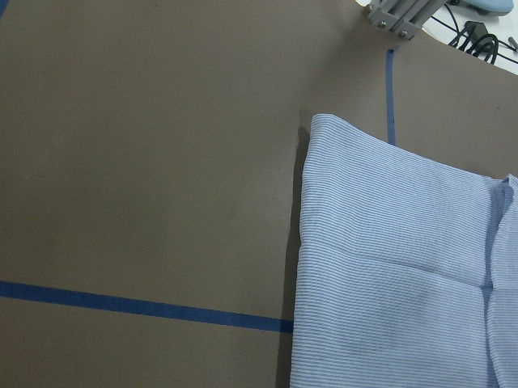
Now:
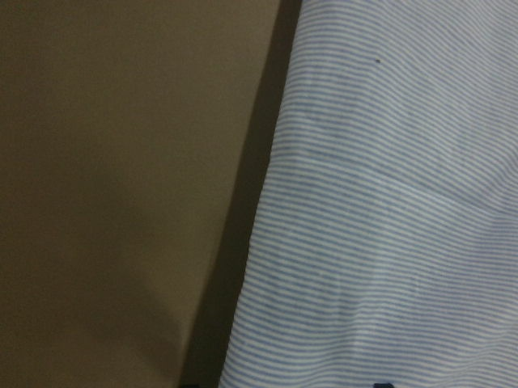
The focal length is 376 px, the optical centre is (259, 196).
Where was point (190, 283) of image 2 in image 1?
out of view
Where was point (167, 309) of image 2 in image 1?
out of view
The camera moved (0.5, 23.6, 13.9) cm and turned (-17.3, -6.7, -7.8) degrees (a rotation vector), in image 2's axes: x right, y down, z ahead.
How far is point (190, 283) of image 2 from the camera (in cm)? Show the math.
Match in image 1: out of view, so can't triangulate
Depth ≈ 15.9 cm
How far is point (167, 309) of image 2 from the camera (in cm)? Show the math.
Match in image 1: out of view, so can't triangulate
Depth ≈ 15.6 cm
